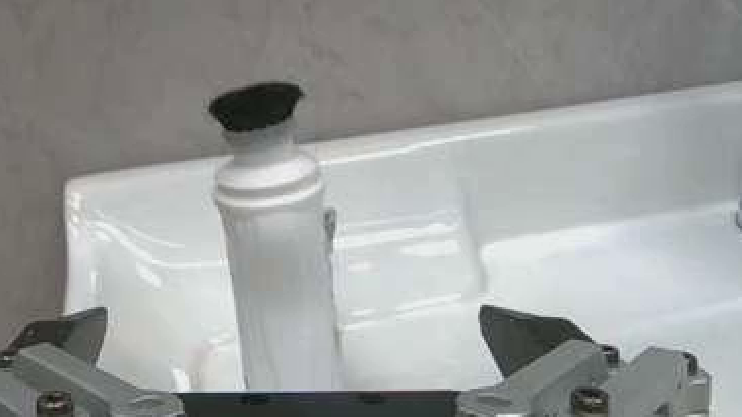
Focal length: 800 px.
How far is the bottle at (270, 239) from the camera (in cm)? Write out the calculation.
True size ≈ 3.9 cm
Edges: (226, 247), (334, 229)
Size in the image = √((334 - 226)² + (247 - 229)²) = 109 px
Depth = focal length × true size / size in the image = 800 × 3.9 / 109 = 28.6 cm
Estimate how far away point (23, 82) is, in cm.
42.2
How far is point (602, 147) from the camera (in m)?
0.460
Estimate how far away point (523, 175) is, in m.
0.454
